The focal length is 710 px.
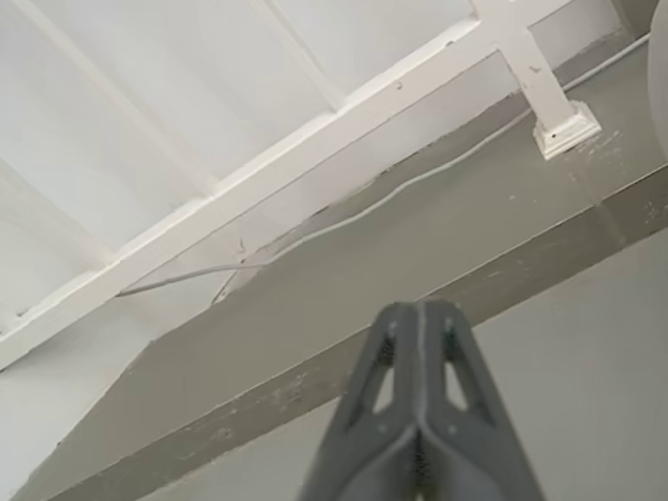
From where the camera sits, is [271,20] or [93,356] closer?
[271,20]

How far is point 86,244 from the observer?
94.4 centimetres

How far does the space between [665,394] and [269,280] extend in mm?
612

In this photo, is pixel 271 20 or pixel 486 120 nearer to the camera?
pixel 271 20

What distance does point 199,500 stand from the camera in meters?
0.915

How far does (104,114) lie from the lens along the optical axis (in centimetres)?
108.1

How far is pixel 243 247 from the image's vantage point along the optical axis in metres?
1.165

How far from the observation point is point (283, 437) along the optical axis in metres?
0.889

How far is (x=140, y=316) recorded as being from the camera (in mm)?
1155

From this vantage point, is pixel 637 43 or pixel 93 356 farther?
pixel 93 356

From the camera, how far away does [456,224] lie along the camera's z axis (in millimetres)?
847

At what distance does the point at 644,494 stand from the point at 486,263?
295 mm

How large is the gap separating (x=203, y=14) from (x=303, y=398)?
1.773 ft

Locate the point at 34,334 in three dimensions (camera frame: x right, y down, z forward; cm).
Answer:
(-41.2, 11.8, 100.1)

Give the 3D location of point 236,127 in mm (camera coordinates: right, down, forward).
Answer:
(-147, -185, 1083)

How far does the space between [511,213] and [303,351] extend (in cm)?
30.2

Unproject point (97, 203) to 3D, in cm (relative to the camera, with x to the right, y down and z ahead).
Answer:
(-36.0, -7.1, 110.7)

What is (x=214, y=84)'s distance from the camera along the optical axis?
104.4 centimetres

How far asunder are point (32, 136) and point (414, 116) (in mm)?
553

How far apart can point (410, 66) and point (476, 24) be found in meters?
0.083

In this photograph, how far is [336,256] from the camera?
0.980 metres
